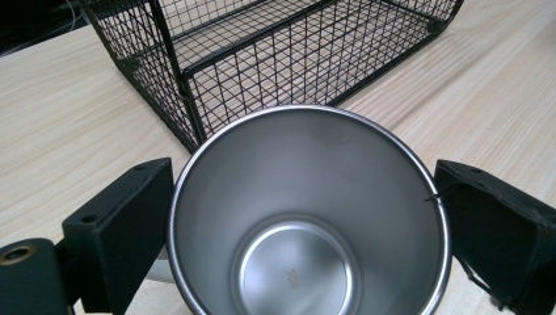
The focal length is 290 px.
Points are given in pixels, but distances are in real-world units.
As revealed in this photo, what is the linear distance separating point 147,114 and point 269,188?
0.655 ft

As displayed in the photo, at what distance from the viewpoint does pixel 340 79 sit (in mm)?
281

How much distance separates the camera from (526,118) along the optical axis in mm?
244

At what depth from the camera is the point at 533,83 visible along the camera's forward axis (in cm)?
27.2

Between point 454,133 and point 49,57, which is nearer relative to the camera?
point 454,133

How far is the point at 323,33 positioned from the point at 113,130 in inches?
9.82

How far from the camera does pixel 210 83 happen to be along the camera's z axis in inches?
11.23

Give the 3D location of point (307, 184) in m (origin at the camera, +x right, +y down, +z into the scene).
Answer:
(0.011, 0.010, 0.112)

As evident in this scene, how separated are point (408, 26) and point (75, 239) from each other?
14.61 inches

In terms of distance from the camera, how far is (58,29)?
1563mm

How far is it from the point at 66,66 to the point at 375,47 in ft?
1.129

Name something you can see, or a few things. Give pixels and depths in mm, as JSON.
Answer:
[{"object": "cup", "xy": [308, 217], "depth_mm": 119}]

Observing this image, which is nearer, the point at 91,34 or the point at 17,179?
the point at 17,179

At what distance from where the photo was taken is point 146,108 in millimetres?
269

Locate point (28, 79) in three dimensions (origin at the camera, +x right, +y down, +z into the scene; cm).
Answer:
(-27.0, -8.5, 30.5)

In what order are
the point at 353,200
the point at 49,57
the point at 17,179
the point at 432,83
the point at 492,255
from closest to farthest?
the point at 492,255, the point at 353,200, the point at 17,179, the point at 432,83, the point at 49,57

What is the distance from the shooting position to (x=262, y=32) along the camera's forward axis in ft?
0.499

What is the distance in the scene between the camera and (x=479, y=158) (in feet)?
0.724
